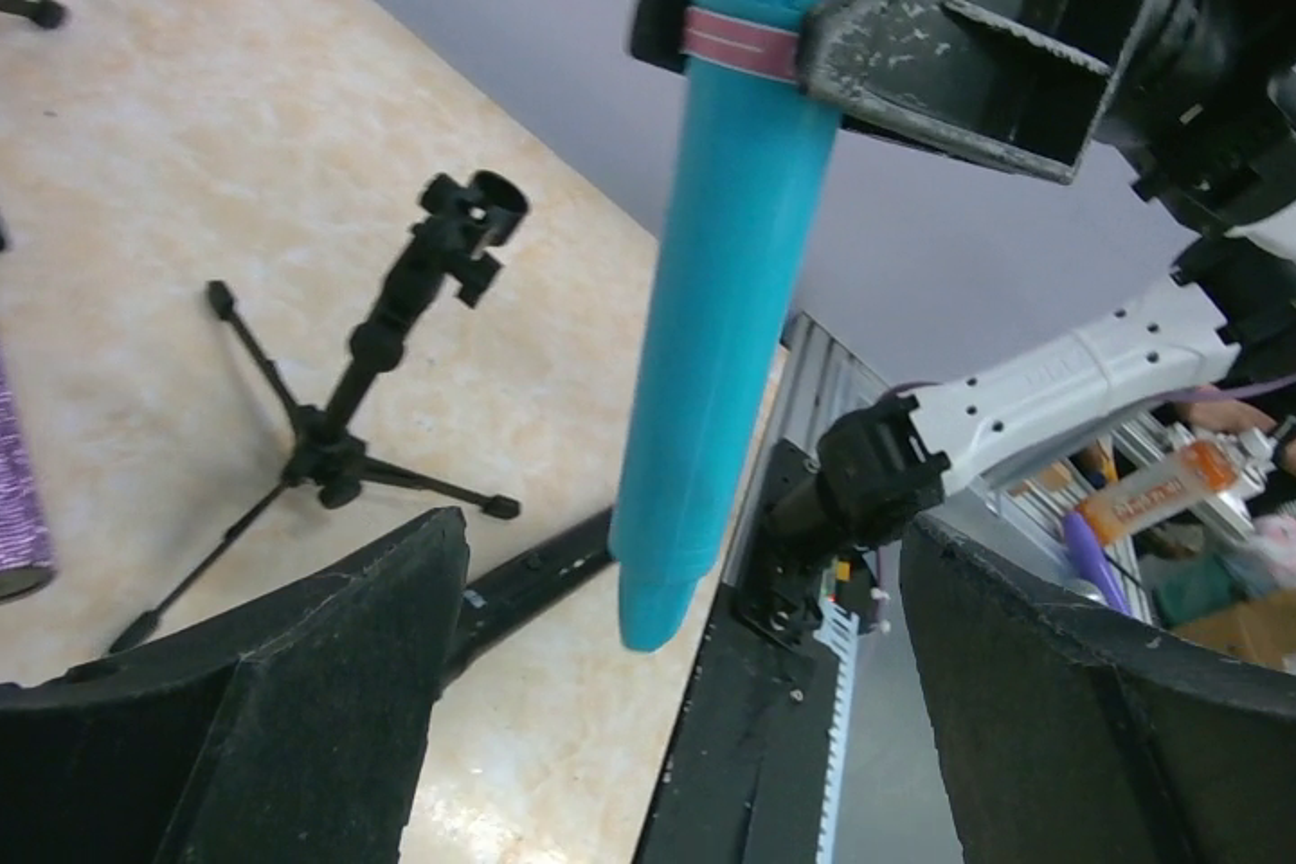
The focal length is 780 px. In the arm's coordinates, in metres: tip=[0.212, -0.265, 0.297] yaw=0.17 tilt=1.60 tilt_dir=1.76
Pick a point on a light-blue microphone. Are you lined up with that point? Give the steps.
Light-blue microphone: pixel (755, 143)
Going straight down, the gripper lands at: (308, 852)
Error right in the picture ≈ -0.011 m (measured in the arm's xy plane; from this camera angle, the point appears right of the landing spot)
Error up in the picture ≈ 0.064 m
Picture right, in the arm's axes = (cos(yaw), sin(yaw)) = (cos(0.17), sin(0.17)) = (0.986, 0.169)
Picture up, in the arm's axes = (-sin(yaw), cos(yaw)) = (-0.169, 0.986)
Move = error right · picture right + error up · picture up = -0.011 · (0.986, 0.169) + 0.064 · (-0.169, 0.986) = (-0.022, 0.061) m
Target = tip + move = (0.212, -0.265) + (-0.022, 0.061) = (0.190, -0.204) m
Length of the move = √((-0.022)² + 0.061²) = 0.065 m
Lined up (within 0.02 m)? 0.065 ≥ 0.02, so no
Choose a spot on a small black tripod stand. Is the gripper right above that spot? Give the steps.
Small black tripod stand: pixel (474, 216)
Going straight down, the gripper lands at: (308, 852)
Error right in the picture ≈ -0.040 m (measured in the arm's xy plane; from this camera angle, the point appears right of the landing spot)
Error up in the picture ≈ 0.194 m
Picture right, in the arm's axes = (cos(yaw), sin(yaw)) = (cos(0.17), sin(0.17)) = (0.986, 0.169)
Picture up, in the arm's axes = (-sin(yaw), cos(yaw)) = (-0.169, 0.986)
Move = error right · picture right + error up · picture up = -0.040 · (0.986, 0.169) + 0.194 · (-0.169, 0.986) = (-0.072, 0.185) m
Target = tip + move = (0.212, -0.265) + (-0.072, 0.185) = (0.140, -0.080) m
Length of the move = √((-0.072)² + 0.185²) = 0.199 m
Lined up (within 0.02 m)? 0.199 ≥ 0.02, so no
